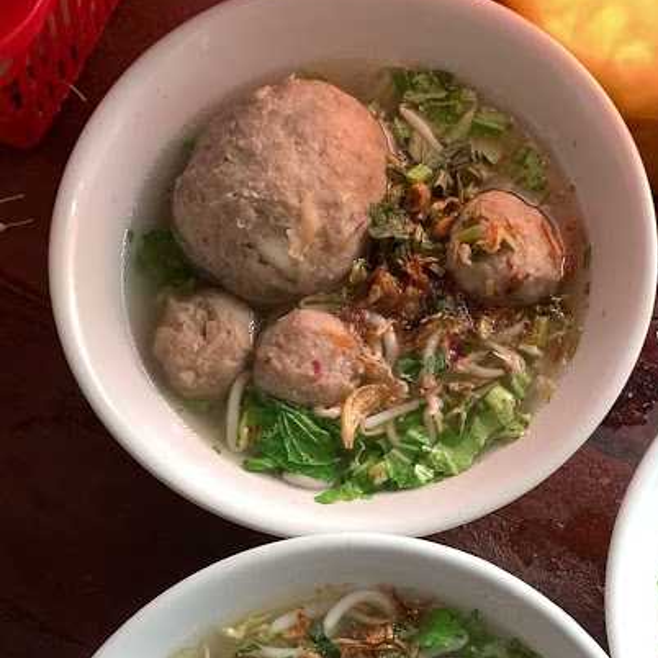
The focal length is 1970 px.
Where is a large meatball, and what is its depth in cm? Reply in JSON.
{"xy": [282, 190], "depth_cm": 55.1}
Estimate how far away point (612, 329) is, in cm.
54.9
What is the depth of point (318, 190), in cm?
55.4
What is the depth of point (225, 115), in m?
0.56
